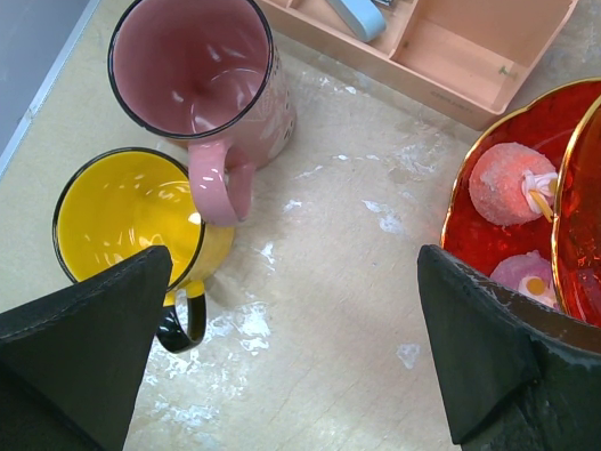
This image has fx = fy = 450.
Q1. In the camera's image, would moving the pink sweet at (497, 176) straight to the right head it toward the yellow mug at (127, 202)?
A1. no

Q2. Along the camera's left-right direction, which way would the yellow mug at (127, 202) have to move to get farther from the pink sweet: left or right?
A2. left

Q3. If someone wants the gripper to touch the pink mug at (195, 74), which way, left or right, should they move it in the camera's view?
A3. left

Q4. Ranking the objects by how close they appear to the image's bottom edge, closest first, does the yellow mug at (127, 202) rank above the pink mug at (195, 74)?
A4. yes

Q5. Would a leftward sideways sweep of the gripper, in the camera's view, be the direction that could clip the pink mug at (195, 74)?
A5. yes

